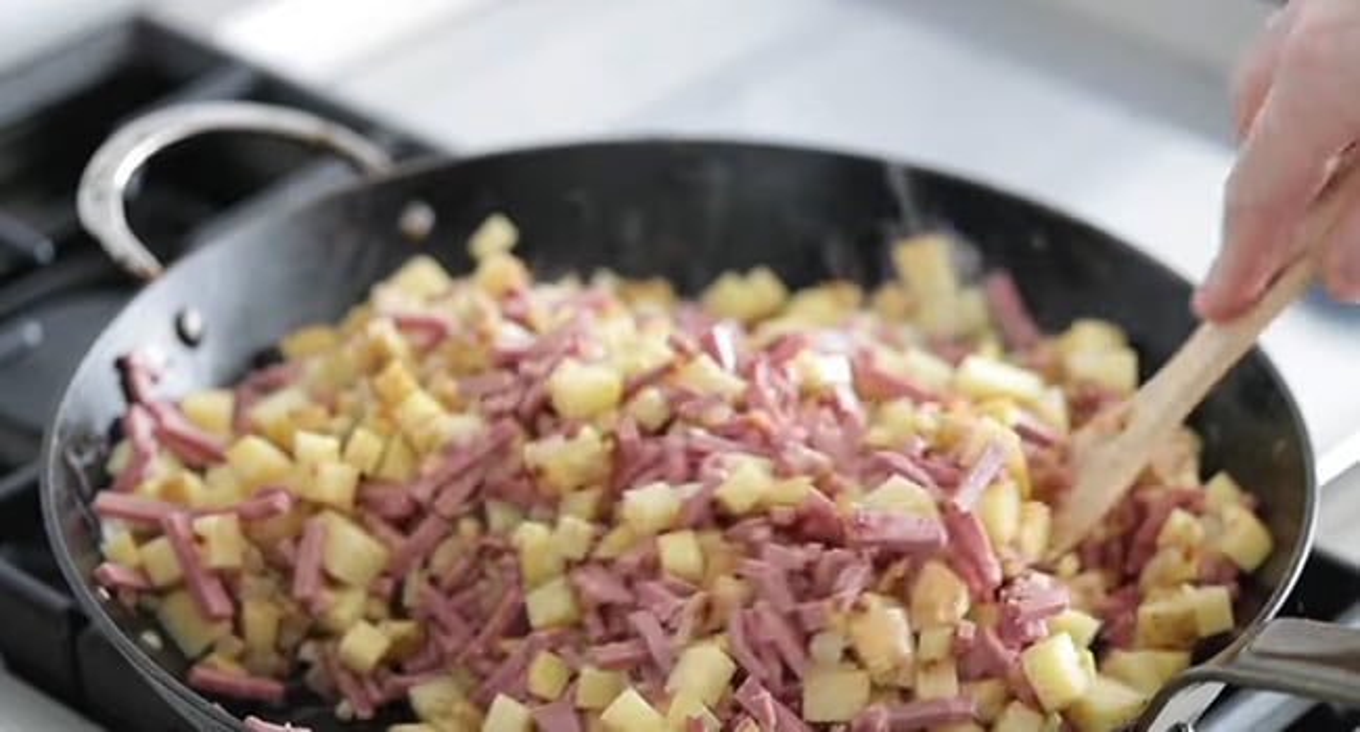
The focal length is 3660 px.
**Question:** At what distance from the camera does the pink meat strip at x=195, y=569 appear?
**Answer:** That's 0.914 m.

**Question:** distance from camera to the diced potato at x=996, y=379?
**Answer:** 0.948 m.

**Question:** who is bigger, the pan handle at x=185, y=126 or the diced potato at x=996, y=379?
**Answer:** Larger one: the pan handle.

